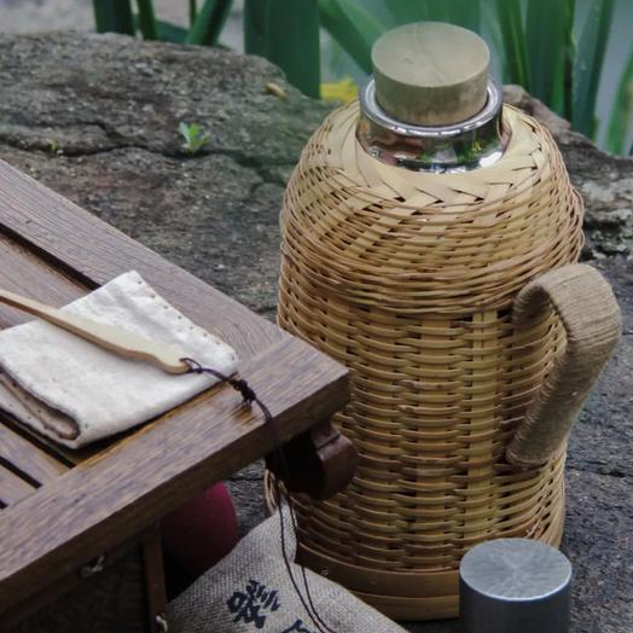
Operator: Compared to 13 cm, is the wooden thermos stopper wider?
Robot: nope
Operator: Give your best guess for how wide the bamboo woven thermos is. (Unit: cm)
Robot: approx. 16.3 cm
Operator: What is the true length of the bamboo woven thermos, not its size in pixels? (Unit: cm)
Robot: approx. 28.5 cm
Operator: how far is it the bamboo woven thermos at pixel (442, 318) to the wooden thermos stopper at pixel (430, 74)
(Unit: cm)
Robot: approx. 11.7 cm
